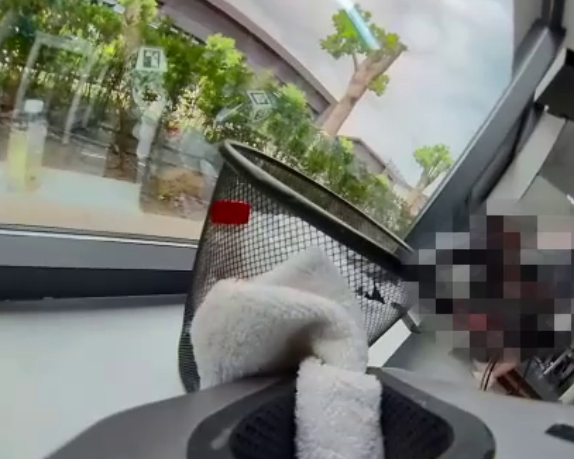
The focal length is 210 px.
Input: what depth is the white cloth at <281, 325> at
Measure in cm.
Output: 8.2 cm.
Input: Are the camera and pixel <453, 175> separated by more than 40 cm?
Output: Yes
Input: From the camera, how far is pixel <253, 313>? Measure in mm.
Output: Looks like 84 mm.
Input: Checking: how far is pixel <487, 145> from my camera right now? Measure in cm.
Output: Close to 73.8 cm.
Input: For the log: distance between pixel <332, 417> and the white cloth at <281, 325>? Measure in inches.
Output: About 1.6 in.
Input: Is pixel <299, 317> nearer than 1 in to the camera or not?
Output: No
